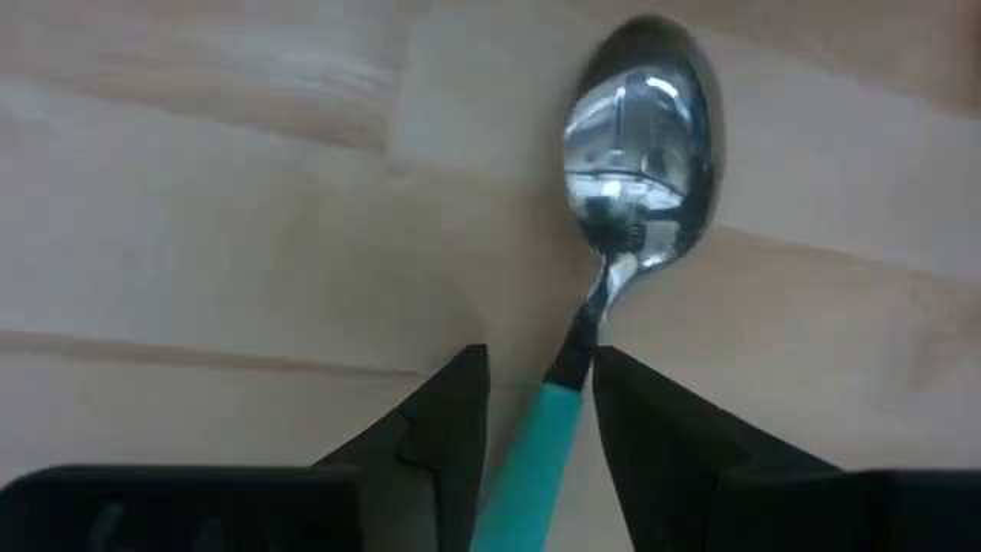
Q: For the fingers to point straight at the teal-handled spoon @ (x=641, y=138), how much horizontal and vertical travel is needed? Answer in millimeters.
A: The offset is 17 mm right and 48 mm up.
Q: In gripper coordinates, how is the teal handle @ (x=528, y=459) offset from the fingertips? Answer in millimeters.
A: 3 mm left, 12 mm down and 16 mm back to get there.
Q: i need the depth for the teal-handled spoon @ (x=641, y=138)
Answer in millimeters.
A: The camera is 91 mm from the teal-handled spoon @ (x=641, y=138).
